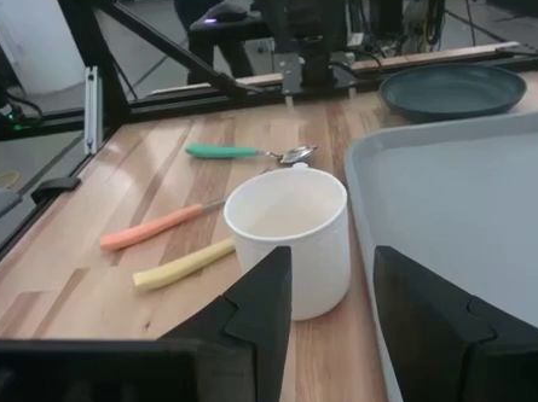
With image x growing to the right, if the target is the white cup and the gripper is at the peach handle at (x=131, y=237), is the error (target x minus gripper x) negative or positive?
positive
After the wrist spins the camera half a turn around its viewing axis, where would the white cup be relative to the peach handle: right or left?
left
